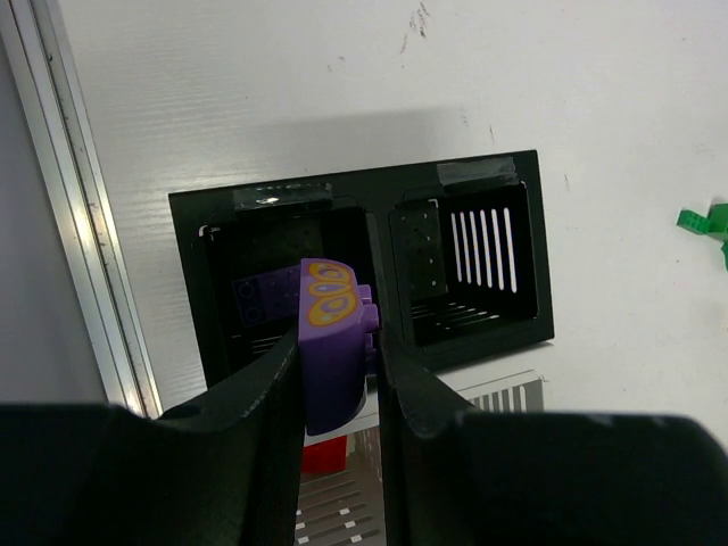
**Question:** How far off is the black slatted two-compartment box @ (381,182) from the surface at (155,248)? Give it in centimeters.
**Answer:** It's about 18.1 cm.

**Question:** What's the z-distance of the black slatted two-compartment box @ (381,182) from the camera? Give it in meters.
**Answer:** Roughly 0.215 m from the viewpoint.

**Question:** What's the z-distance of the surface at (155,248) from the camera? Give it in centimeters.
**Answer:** The surface at (155,248) sits about 30.8 cm away.

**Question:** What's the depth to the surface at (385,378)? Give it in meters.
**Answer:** It's about 0.098 m away.

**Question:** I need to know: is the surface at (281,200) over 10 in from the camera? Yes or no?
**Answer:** No.

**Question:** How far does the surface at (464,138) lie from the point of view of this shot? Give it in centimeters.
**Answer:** The camera is 36.8 cm from the surface at (464,138).

